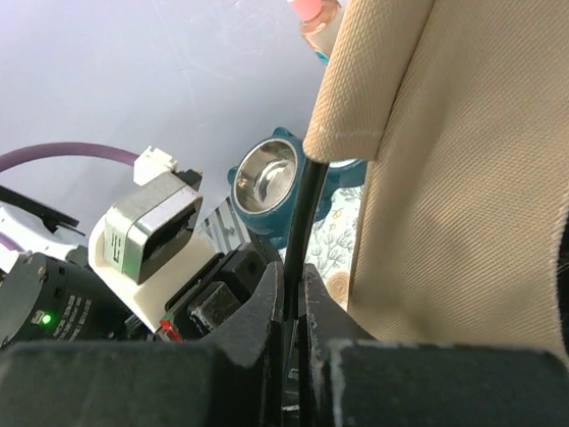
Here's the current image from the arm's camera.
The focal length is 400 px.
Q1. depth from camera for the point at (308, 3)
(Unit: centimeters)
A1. 46.3cm.

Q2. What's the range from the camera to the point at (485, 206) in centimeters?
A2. 13.5cm.

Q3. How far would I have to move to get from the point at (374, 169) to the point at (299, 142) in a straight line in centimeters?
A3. 43.3cm.

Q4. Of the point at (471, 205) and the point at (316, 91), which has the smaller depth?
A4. The point at (471, 205).

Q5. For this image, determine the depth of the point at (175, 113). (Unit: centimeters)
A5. 61.5cm.

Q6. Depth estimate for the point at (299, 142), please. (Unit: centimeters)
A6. 57.7cm.

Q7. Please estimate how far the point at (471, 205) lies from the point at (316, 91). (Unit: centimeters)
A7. 55.7cm.

